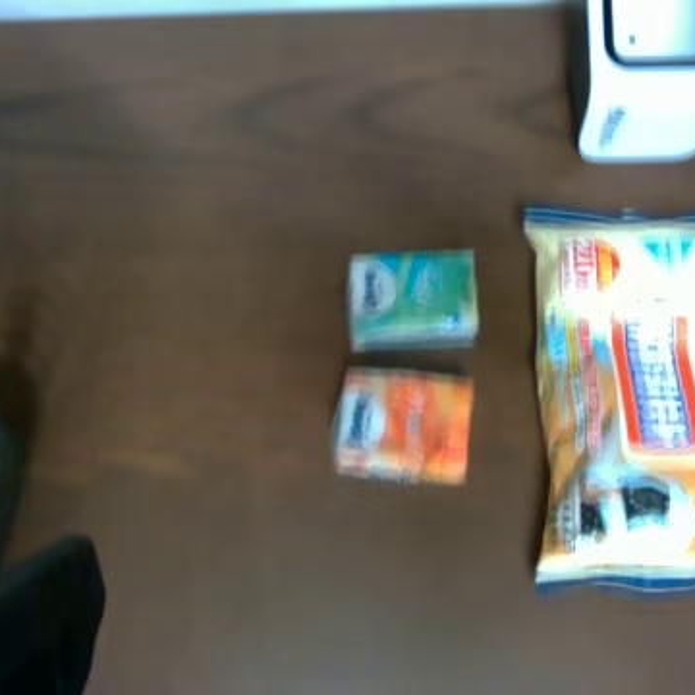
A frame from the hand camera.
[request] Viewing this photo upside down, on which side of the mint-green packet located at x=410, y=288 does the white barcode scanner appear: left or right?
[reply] left
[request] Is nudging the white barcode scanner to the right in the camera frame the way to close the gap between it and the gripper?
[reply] no
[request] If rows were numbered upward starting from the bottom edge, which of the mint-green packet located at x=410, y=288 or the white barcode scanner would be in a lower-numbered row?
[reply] the mint-green packet
